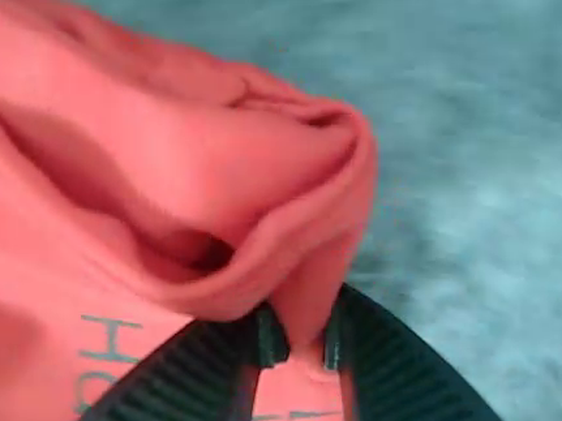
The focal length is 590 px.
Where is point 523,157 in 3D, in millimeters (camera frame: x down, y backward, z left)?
(-13, -141, -59)

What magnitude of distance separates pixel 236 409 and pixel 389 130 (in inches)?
2.97

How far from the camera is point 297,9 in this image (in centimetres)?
12.9

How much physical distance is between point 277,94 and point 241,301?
4.5 cm

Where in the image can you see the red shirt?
(72,213)

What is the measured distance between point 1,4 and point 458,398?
0.12 metres

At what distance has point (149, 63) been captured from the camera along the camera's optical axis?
0.418ft

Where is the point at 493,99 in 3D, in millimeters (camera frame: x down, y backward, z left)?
(-26, -135, -50)

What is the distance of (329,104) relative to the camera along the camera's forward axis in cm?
12.6

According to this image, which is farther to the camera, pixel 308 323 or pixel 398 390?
pixel 308 323

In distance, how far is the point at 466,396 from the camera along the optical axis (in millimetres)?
92

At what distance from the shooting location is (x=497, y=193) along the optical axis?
0.15 m

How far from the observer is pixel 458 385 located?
0.312 feet

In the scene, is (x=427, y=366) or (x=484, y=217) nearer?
(x=427, y=366)

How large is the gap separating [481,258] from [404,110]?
0.160 ft

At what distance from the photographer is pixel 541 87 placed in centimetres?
13.2

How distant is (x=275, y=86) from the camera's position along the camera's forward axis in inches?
5.03
